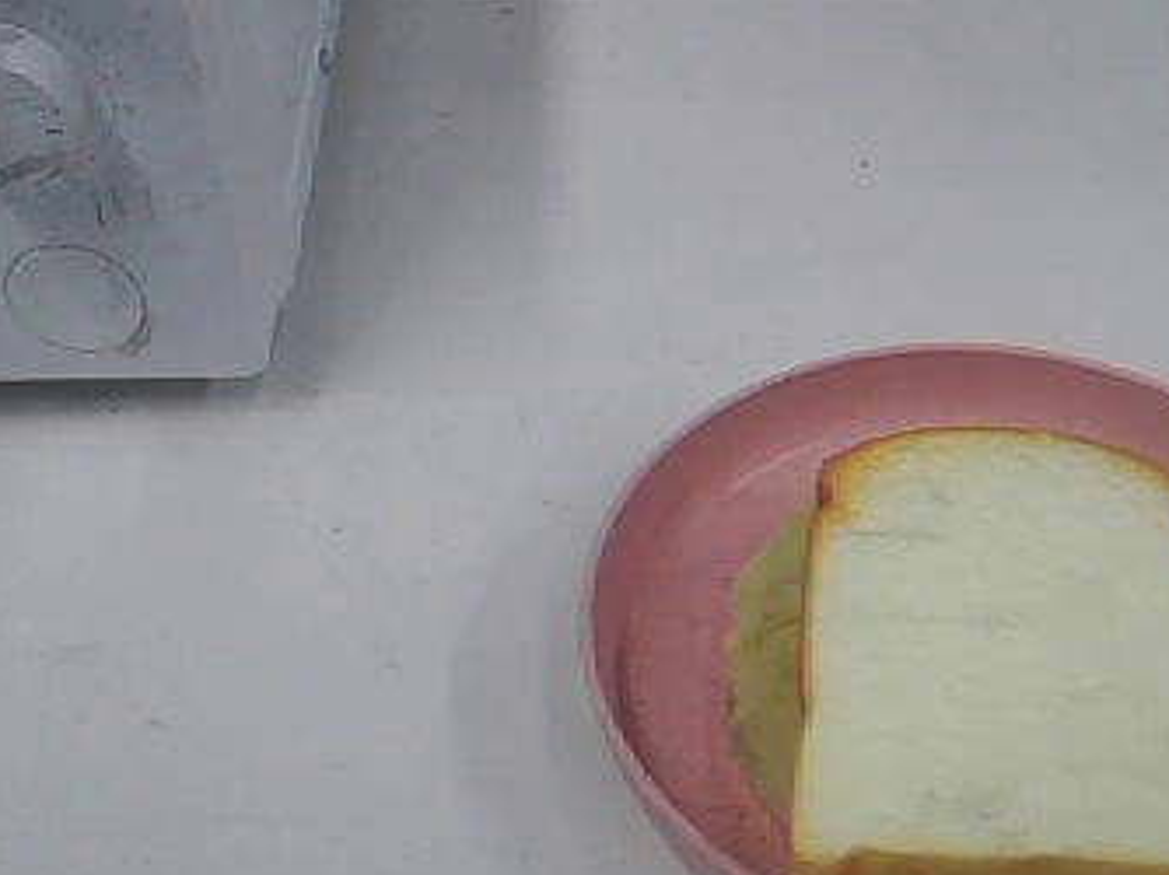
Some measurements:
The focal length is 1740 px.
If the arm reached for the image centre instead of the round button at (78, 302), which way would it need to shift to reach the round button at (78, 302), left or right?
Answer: left
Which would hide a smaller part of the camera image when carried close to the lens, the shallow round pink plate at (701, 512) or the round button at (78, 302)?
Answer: the round button
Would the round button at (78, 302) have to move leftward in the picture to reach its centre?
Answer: no
